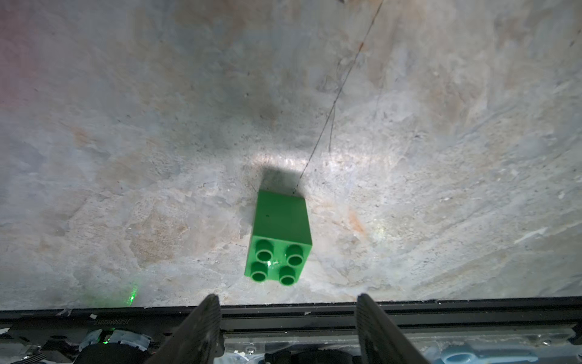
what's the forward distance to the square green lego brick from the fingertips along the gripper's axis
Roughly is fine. roughly 0.02 m
